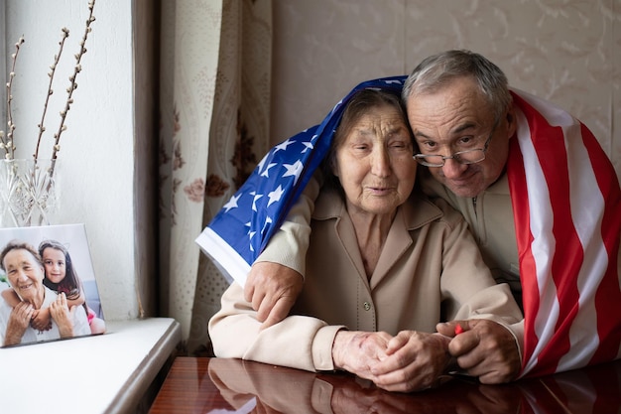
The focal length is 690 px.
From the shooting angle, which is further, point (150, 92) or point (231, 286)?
point (150, 92)

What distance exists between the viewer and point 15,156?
1.69 meters

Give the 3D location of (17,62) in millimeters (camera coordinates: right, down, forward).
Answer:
(-712, -352, 1686)

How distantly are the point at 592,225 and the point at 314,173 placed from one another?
676 millimetres

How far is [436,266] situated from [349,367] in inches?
18.2

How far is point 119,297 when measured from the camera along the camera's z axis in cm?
176

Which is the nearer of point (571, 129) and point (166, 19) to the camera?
point (571, 129)

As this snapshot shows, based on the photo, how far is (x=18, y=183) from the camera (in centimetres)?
154

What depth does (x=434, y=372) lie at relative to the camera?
1297 millimetres

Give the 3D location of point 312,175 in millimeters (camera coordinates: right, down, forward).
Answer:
(6, -81, 1762)

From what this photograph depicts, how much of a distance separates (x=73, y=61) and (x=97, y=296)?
22.5 inches

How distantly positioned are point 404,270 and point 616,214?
0.50 meters

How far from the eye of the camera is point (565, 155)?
1.57 m

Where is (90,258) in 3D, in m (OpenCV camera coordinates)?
(-0.50, 0.12, 1.58)

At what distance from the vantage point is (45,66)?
1684 millimetres

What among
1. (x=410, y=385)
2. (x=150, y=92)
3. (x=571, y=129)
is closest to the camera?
(x=410, y=385)

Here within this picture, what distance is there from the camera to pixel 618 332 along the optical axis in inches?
57.8

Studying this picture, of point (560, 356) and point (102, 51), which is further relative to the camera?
point (102, 51)

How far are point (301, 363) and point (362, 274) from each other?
1.12 ft

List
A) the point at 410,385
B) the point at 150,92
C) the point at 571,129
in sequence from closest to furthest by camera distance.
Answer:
the point at 410,385 < the point at 571,129 < the point at 150,92

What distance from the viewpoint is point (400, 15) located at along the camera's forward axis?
85.9 inches

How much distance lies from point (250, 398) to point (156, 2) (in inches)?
49.8

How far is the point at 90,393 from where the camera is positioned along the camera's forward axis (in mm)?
1216
